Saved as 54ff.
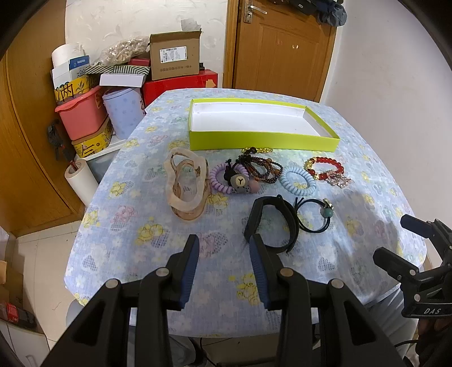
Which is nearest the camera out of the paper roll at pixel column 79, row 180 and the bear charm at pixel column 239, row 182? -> the bear charm
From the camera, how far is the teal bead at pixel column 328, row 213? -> 7.2 inches
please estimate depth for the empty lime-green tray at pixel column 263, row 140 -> 10.0 inches
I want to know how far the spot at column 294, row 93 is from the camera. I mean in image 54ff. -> 43.9 inches
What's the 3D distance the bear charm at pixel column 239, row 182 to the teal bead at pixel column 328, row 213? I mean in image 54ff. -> 4.6 inches
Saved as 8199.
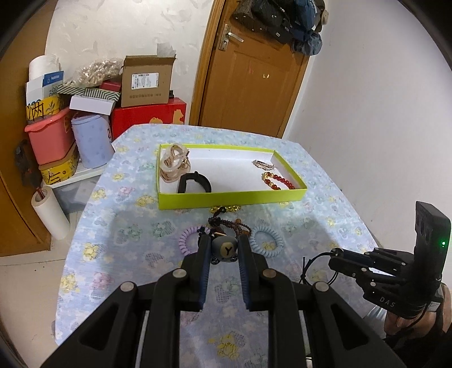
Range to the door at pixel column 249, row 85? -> 39.7 inches
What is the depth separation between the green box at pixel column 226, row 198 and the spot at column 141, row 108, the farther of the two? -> 16.6 inches
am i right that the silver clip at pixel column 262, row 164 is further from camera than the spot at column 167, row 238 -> yes
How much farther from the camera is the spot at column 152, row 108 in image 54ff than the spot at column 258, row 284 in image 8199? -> 12.0 inches
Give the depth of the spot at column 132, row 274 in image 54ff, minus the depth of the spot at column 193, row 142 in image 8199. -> -11.7 inches
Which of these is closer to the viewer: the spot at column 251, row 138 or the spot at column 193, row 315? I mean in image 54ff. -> the spot at column 193, row 315
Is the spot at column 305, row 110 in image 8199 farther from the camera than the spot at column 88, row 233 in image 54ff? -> yes
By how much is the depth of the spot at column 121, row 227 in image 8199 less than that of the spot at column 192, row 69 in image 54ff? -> 19.2 inches
